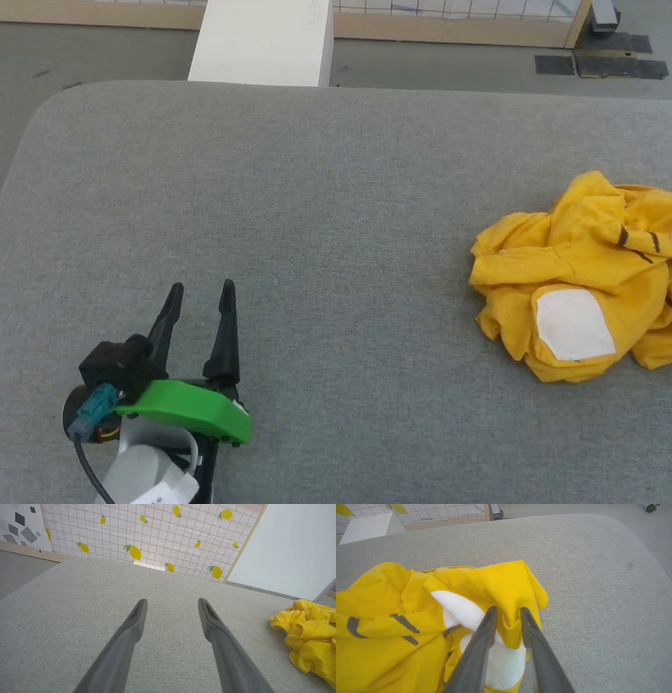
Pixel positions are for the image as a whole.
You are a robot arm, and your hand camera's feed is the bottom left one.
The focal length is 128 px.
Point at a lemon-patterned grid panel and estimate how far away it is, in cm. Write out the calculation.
Pixel: (157, 530)
Edge pixels: (50, 543), (244, 543)
Size in pixels = 244 − 50 = 194 px
Physical size ≈ 129.6 cm
Depth = focal length × physical size ÷ size in pixels = 128 × 129.6 ÷ 194 = 85.5 cm
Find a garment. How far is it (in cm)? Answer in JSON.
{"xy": [309, 635], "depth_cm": 18.9}
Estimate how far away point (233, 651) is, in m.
0.061
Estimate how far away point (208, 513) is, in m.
0.725
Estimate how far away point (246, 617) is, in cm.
28.3
